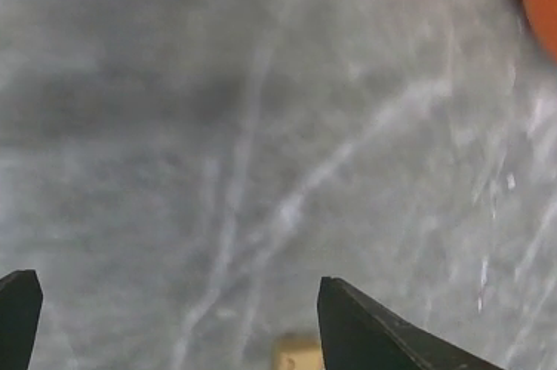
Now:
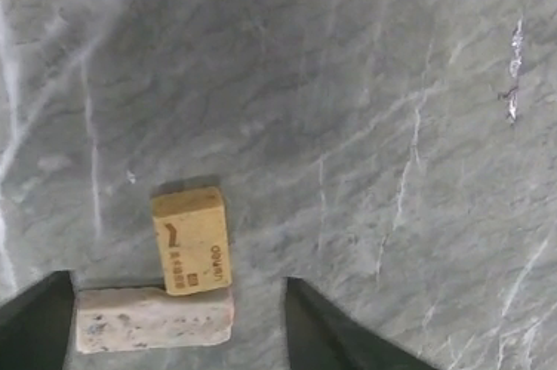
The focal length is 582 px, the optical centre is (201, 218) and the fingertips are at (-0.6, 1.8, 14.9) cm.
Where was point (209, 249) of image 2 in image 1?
out of view
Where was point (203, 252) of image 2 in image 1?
out of view
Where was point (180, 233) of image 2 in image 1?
[297, 365]
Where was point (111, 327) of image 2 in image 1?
out of view
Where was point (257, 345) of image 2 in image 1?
out of view
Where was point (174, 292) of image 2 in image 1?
out of view
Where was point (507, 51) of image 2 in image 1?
[480, 273]
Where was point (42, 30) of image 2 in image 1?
[249, 238]
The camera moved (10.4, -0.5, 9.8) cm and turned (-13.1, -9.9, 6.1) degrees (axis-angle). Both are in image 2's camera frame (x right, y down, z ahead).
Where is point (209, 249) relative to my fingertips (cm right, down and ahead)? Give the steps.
In image 1: out of view, so can't triangulate
Depth ≈ 18.3 cm
Right of the camera = (x - centre x) × depth / focal length = (209 - 201) × 18.3 / 582 = 0.3 cm
Down from the camera = (y - centre y) × depth / focal length = (249 - 218) × 18.3 / 582 = 1.0 cm
Offset = (right, down, depth) - fingertips = (0.3, 1.0, 18.3) - (-0.6, 1.8, 14.9) = (0.9, -0.8, 3.4) cm
Would closing now pinch that exact spot? no
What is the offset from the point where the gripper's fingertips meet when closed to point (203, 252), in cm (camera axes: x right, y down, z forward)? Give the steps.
In image 1: out of view, so can't triangulate
Depth ≈ 18.3 cm
Right of the camera = (x - centre x) × depth / focal length = (203 - 201) × 18.3 / 582 = 0.1 cm
Down from the camera = (y - centre y) × depth / focal length = (252 - 218) × 18.3 / 582 = 1.1 cm
Offset = (right, down, depth) - fingertips = (0.1, 1.1, 18.3) - (-0.6, 1.8, 14.9) = (0.7, -0.7, 3.4) cm
Would closing now pinch that exact spot? no
